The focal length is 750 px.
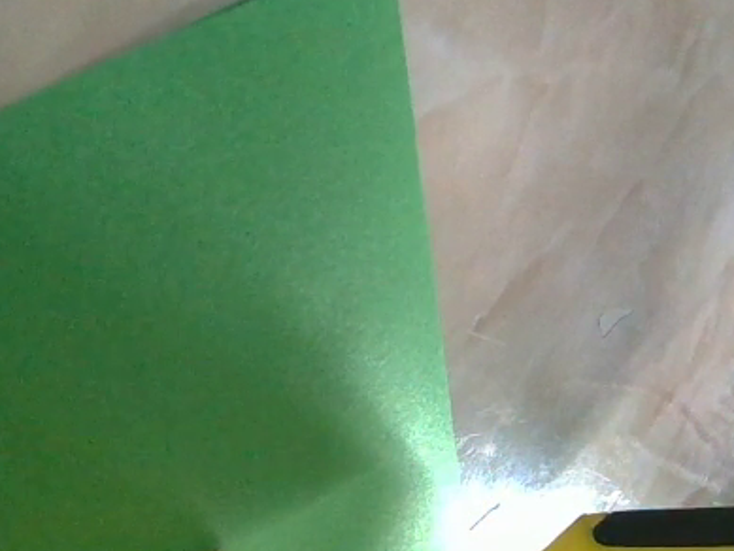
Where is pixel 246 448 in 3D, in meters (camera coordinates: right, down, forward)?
(-0.014, 0.021, 0.087)

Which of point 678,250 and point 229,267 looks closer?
point 229,267

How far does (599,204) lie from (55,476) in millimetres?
107

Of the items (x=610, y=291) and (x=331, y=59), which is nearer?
(x=331, y=59)

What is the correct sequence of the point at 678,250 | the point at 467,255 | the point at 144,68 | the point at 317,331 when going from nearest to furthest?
the point at 144,68 → the point at 317,331 → the point at 467,255 → the point at 678,250

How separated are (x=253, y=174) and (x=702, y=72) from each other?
4.69 inches

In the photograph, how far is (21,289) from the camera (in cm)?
6.1

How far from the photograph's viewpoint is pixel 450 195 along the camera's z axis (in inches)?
4.09

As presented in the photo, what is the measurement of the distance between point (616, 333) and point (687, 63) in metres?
0.058

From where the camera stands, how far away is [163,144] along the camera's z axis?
0.219ft

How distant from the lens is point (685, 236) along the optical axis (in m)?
0.183

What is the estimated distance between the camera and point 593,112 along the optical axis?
0.418ft

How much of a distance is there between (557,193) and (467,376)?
0.034 m

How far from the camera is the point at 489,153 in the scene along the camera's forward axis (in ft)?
0.354

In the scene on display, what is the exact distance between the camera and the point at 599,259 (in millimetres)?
149

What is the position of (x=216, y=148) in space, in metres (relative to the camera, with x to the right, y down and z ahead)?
(-0.014, -0.012, 0.071)

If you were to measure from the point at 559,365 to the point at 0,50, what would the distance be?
0.122 metres

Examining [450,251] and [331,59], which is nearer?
[331,59]

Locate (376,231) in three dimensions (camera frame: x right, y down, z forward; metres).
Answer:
(0.001, -0.005, 0.092)

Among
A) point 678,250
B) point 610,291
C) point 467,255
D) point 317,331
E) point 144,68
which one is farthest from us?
point 678,250

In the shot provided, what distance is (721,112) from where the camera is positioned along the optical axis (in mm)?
174

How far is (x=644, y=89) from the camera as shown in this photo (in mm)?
140

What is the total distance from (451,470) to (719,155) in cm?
10.9
